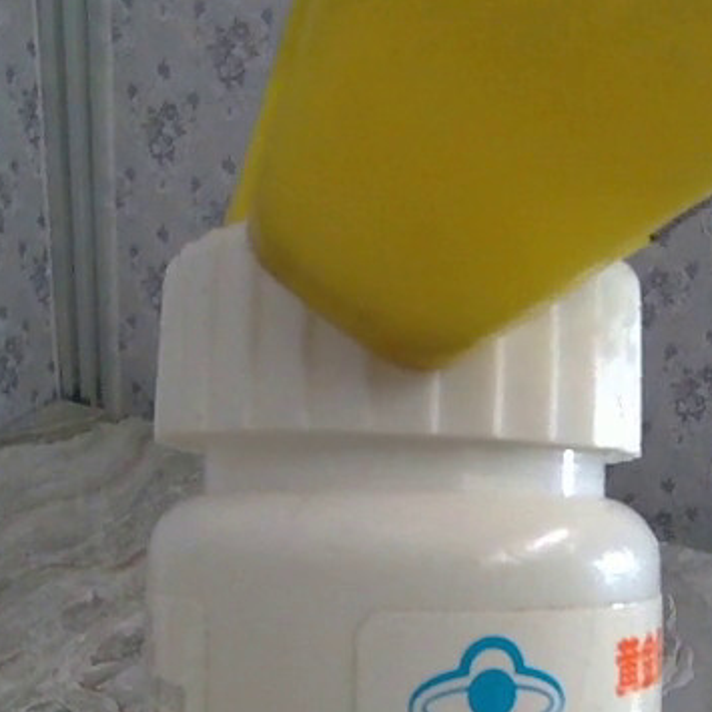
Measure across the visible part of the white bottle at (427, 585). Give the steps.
Actual span ≈ 4.1 cm
Endpoints: (147, 585), (658, 585)
Span in pixels = 658 - 147 = 511 px
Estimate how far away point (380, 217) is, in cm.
4.7
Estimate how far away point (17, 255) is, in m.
0.639
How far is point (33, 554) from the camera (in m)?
0.484
